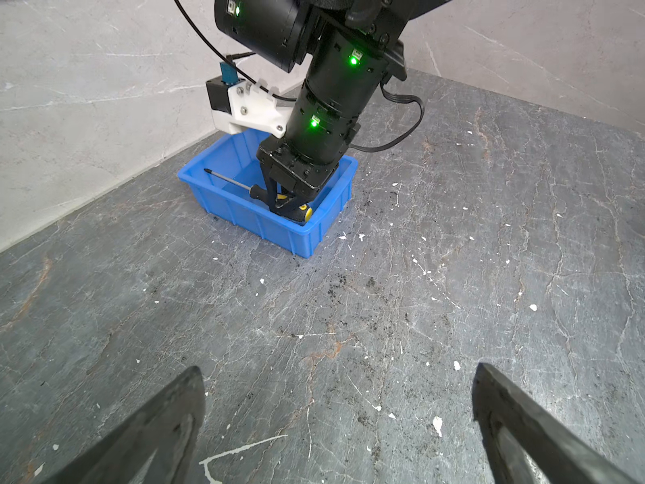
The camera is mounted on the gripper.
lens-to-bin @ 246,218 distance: 34.6 cm
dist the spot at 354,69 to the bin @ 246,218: 21.4 cm
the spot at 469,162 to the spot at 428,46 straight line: 39.1 cm
